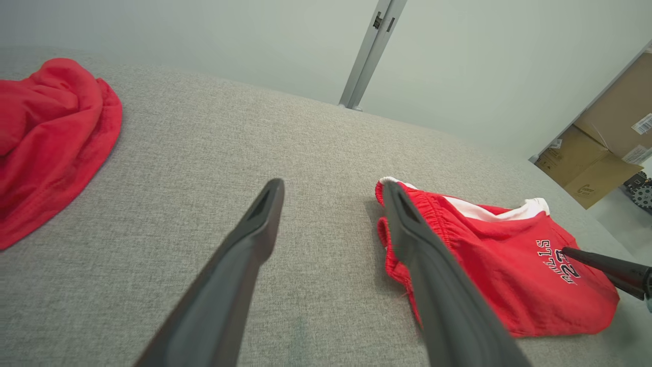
Input: Pick the nearer of the pale wall at x=203, y=41 and the spot at pixel x=251, y=346.
Output: the spot at pixel x=251, y=346
Input: Pick the nearer of the spot at pixel x=456, y=16 and the spot at pixel x=291, y=14.
Output: the spot at pixel x=291, y=14
Input: Pick the nearer of the spot at pixel x=139, y=16 and the spot at pixel x=420, y=110.
Output: the spot at pixel x=139, y=16
Input: Pick the nearer of the spot at pixel x=121, y=268 and the spot at pixel x=159, y=220.
Output: the spot at pixel x=121, y=268
Input: Tell me how far it is between the spot at pixel x=251, y=346 and the pale wall at x=203, y=41. (Unit: millimetres)
Output: around 586 millimetres
Input: Judging from the image, how far is the spot at pixel x=121, y=268 from the spot at pixel x=159, y=220? (Unit: millimetres)
Output: around 36 millimetres
Input: What's the distance between the spot at pixel x=456, y=16 and the spot at pixel x=420, y=110? (Unit: millimetres)
Output: around 266 millimetres
